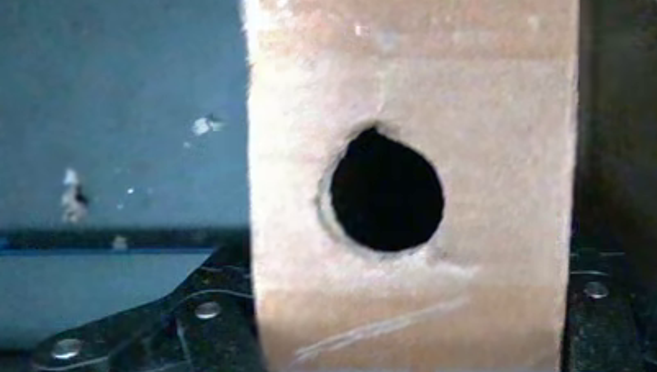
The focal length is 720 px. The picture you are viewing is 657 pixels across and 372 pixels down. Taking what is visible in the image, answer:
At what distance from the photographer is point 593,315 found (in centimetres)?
10.9

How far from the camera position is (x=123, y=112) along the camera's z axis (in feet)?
0.89

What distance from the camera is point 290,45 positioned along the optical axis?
10.0 centimetres

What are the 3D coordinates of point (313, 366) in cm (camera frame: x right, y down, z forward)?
(-0.2, 2.8, 11.1)

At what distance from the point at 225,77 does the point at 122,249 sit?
74 mm

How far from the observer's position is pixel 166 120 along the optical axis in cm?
27.0

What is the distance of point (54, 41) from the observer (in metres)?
0.27

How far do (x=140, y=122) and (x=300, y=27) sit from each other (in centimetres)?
18.3

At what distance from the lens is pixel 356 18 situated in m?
0.10

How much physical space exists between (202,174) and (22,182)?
0.219ft

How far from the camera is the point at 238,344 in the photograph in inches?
4.14

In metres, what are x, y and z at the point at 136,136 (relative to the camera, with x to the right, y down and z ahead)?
(-0.070, -0.018, 0.271)

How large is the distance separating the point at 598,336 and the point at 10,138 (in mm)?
235

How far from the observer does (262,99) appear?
0.335 feet

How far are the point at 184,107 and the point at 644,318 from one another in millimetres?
196

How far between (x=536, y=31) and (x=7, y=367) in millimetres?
233

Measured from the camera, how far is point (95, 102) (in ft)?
0.89

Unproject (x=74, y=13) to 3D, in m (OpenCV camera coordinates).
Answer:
(-0.090, -0.062, 0.264)
